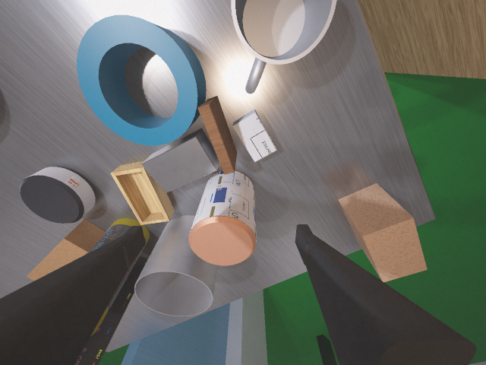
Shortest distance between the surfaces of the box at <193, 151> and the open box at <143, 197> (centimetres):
0.7
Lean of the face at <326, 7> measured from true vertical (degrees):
3
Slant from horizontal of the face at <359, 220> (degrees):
90
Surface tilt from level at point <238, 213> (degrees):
90
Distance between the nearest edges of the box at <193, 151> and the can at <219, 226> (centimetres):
1.5
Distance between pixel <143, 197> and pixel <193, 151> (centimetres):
13.4
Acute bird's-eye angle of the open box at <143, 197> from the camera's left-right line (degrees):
79
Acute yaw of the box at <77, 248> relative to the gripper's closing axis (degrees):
41
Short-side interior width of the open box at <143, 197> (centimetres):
3.8
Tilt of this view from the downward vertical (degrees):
30
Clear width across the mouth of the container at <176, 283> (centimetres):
10.3
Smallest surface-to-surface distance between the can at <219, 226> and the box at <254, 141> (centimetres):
3.0
